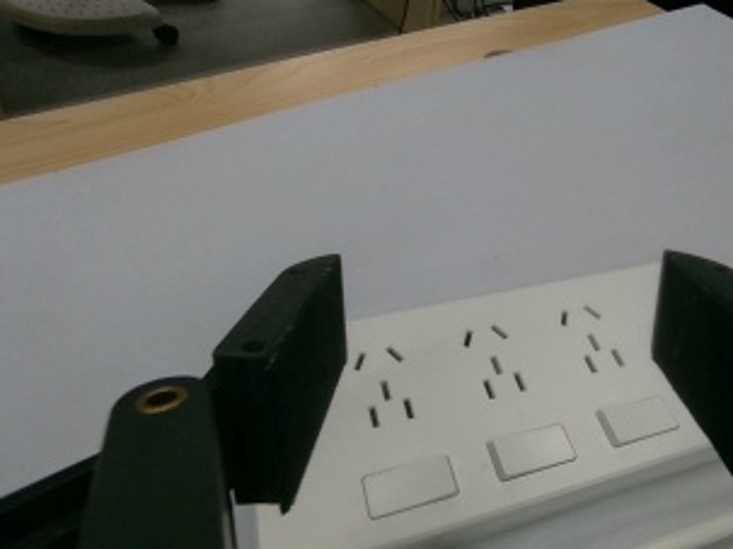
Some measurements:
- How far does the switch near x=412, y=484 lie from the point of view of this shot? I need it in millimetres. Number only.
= 170
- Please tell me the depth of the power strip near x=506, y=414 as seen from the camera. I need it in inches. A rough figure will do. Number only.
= 7
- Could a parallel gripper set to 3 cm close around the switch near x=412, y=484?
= Yes
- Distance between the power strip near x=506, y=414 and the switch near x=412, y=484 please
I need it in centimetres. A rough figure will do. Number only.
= 4
